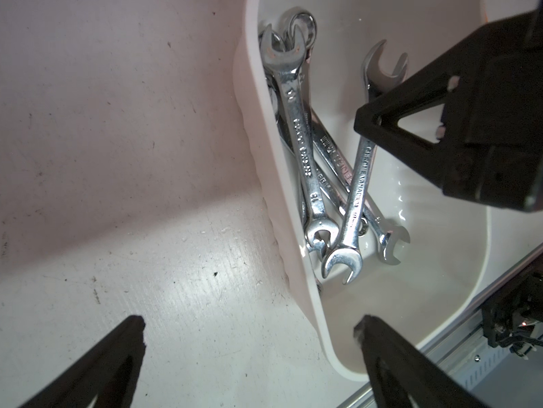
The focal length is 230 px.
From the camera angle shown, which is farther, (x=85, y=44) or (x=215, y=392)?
(x=215, y=392)

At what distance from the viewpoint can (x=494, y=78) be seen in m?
0.095

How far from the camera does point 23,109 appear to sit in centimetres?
10.9

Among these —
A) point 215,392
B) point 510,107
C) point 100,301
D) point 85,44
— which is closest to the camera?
point 510,107

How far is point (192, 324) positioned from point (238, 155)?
0.403ft

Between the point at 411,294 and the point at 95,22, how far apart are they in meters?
0.299

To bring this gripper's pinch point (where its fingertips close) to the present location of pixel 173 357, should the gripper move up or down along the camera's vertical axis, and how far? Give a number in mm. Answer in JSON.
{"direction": "down", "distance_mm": 57}

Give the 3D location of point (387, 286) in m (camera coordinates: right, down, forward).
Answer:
(0.109, 0.074, 0.230)

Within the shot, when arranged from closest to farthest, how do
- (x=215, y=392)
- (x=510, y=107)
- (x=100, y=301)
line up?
1. (x=510, y=107)
2. (x=100, y=301)
3. (x=215, y=392)

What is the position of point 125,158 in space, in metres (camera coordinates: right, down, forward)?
(-0.091, -0.026, 0.133)

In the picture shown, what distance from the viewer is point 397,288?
22.6 cm

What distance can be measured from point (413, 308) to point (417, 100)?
16.2cm

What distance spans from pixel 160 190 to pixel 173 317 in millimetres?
87

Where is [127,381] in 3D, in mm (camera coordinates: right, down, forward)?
(-54, 62, 81)

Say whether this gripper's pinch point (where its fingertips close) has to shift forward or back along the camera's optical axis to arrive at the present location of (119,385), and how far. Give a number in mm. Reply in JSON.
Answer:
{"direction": "back", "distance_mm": 18}

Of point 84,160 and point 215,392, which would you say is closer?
point 84,160

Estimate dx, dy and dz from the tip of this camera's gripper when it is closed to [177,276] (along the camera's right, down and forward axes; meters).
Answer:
(-0.058, -0.001, 0.062)

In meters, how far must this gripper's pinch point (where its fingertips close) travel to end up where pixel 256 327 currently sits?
0.107

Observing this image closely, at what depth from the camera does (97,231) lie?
0.432 ft

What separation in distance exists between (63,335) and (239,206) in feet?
0.444

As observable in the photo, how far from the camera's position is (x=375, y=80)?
0.585ft

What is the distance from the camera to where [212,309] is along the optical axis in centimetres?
17.2

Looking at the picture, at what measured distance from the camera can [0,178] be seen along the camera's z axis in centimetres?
10.9

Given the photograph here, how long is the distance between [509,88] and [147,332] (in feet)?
0.731

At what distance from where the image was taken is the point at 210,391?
181 millimetres

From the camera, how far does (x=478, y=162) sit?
0.098 meters
